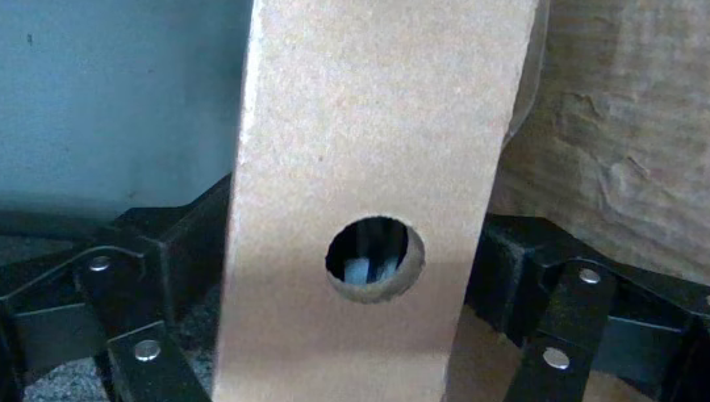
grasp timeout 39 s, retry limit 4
**Question:** Could you check which is nearer to the camera, the box at (380, 104) or pixel (117, 163)?
**Answer:** The box at (380, 104).

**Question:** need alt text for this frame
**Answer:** Wrist-camera view of a cardboard box with a round hole between two black gripper fingers.

**Question:** how far away is pixel (183, 175) from the box at (380, 104)
No need to be exact.
**Answer:** 8 inches.

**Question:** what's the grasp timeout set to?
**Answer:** 39 s

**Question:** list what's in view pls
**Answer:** A tan cardboard box with a round hole, black gripper fingers on both sides, wrinkled brown material on the right, and a blue-grey surface on the left.

**Question:** Check which of pixel (279, 76) and pixel (350, 336) is farther from the camera.
**Answer:** Pixel (350, 336).

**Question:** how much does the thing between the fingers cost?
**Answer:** Can't tell its price from a photo.

**Question:** which is nearer, pixel (183, 175) or pixel (506, 293)
**Answer:** Pixel (506, 293).

